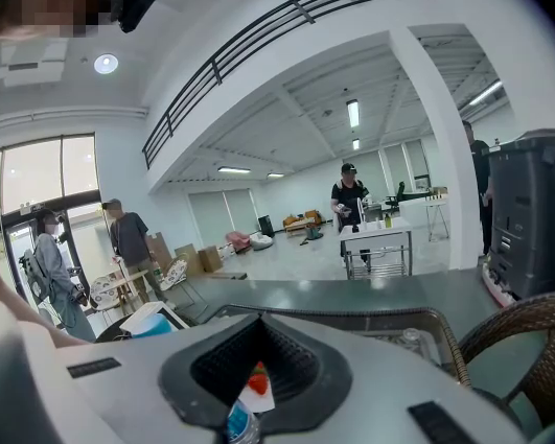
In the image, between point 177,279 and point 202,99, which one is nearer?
point 177,279

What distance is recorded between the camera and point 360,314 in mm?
287

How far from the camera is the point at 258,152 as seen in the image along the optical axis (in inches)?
149.75

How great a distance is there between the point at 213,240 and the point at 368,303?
15.093ft

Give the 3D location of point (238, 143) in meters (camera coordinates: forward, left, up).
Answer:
(3.085, 0.782, 1.650)

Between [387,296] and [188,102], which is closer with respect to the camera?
[387,296]

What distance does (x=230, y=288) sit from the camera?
209.9cm

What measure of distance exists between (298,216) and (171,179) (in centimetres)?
452.6

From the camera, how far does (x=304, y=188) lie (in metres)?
5.990

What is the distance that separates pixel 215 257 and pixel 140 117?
174.97 inches

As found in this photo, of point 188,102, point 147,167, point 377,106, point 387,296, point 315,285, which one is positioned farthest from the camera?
point 147,167

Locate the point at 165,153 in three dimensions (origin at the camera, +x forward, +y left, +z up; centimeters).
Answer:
(243.3, 204.4, 133.1)

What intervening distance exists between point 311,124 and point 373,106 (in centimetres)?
135.2

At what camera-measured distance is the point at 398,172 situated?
4484mm

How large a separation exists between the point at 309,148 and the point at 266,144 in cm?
148.7

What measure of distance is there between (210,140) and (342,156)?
4483 millimetres

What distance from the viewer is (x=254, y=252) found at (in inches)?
191.63

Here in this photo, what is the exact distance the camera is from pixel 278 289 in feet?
5.760

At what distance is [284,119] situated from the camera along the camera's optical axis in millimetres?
2662

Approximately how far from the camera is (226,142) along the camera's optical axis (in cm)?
285.3

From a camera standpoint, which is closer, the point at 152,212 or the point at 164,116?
the point at 164,116

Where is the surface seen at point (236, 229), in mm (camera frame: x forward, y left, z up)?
(5588, 1476, -259)

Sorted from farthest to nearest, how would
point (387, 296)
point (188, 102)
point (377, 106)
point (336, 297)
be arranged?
point (377, 106), point (188, 102), point (336, 297), point (387, 296)
